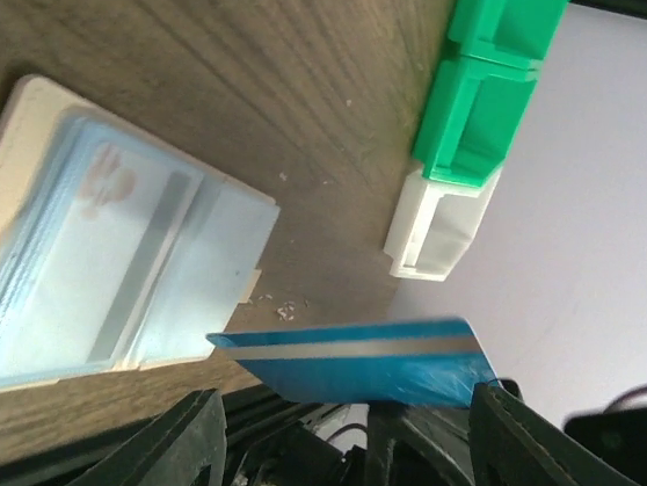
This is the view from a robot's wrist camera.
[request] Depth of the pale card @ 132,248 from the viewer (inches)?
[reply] 7.1
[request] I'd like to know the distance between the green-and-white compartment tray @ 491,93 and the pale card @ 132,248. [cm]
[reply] 50.8
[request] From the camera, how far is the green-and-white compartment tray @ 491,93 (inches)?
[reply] 21.9
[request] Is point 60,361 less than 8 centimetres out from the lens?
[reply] Nope.
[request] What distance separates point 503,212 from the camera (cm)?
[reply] 73.5
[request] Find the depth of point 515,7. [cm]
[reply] 51.2
